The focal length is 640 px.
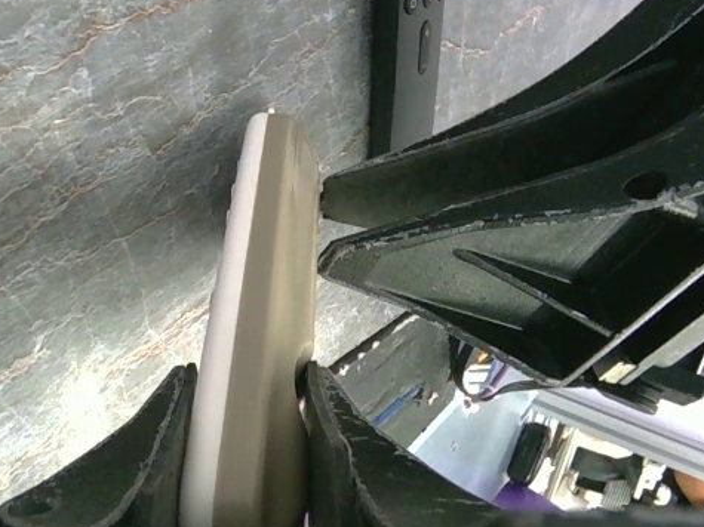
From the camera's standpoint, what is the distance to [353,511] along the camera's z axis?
71mm

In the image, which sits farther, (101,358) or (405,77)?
(405,77)

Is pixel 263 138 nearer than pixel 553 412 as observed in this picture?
Yes

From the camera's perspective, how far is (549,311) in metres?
0.200

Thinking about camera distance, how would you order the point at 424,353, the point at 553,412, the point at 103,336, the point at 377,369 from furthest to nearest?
the point at 553,412
the point at 424,353
the point at 377,369
the point at 103,336

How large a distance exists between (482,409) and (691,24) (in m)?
0.481

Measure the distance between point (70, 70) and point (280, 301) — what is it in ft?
0.231

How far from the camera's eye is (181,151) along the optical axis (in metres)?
0.176

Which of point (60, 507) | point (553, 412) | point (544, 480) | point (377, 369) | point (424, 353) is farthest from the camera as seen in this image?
point (544, 480)

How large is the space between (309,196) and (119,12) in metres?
0.064

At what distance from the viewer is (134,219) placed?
16.7 centimetres

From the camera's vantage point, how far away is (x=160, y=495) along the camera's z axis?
78mm

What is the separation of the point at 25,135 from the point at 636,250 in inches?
6.19

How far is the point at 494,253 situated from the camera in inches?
7.14

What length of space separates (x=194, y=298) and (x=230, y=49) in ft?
0.250

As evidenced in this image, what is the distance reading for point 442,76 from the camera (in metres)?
0.314

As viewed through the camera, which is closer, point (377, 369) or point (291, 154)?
point (291, 154)

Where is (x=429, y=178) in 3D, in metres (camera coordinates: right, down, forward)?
(0.022, -0.025, 0.197)

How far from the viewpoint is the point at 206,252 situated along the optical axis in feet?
0.652

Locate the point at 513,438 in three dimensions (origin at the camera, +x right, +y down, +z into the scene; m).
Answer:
(0.202, 0.225, 0.839)

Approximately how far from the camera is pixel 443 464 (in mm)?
560

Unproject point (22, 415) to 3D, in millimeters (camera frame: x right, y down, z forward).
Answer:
(-85, 39, 152)

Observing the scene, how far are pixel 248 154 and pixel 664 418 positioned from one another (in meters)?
0.786
